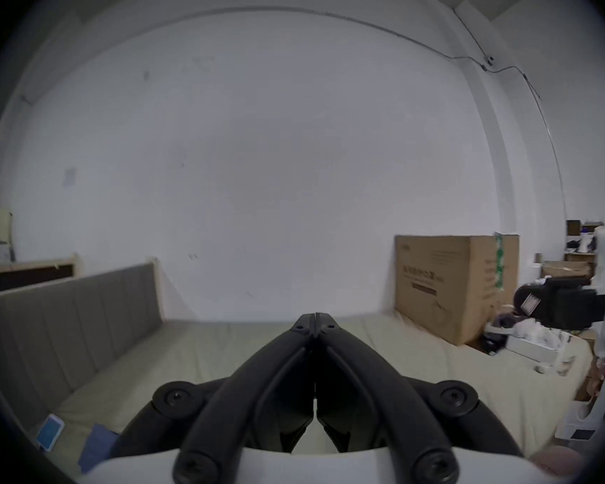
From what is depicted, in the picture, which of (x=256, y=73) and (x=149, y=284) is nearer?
(x=149, y=284)

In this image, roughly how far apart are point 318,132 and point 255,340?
4.097 ft

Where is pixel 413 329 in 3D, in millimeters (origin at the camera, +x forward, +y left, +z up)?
(898, -580, -471)

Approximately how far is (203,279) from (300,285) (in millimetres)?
579

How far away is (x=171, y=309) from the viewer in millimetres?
1063

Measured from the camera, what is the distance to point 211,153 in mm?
1073

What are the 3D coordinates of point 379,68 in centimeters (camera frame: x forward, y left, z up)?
(118.7, -62.8, 145.3)

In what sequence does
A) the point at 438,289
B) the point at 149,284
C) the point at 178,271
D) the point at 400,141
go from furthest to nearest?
the point at 400,141
the point at 178,271
the point at 149,284
the point at 438,289

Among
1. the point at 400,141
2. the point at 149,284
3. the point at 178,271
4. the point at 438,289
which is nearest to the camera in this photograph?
the point at 438,289

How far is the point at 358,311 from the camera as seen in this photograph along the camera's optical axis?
3.999ft

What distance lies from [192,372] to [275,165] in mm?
1112

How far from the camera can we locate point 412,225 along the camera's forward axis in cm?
125.2

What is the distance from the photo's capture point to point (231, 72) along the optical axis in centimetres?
105.3

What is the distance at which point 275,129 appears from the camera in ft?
3.673

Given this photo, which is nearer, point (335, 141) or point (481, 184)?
point (335, 141)

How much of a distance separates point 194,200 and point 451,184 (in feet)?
6.111

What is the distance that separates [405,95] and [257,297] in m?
1.885

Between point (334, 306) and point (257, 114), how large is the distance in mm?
1306

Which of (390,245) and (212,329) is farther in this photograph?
(390,245)

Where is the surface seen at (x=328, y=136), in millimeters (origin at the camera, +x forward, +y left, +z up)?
(1164, -157, 673)

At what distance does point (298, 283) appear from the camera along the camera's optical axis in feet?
3.821

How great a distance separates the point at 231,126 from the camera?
42.57 inches

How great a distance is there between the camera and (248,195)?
1.114 meters
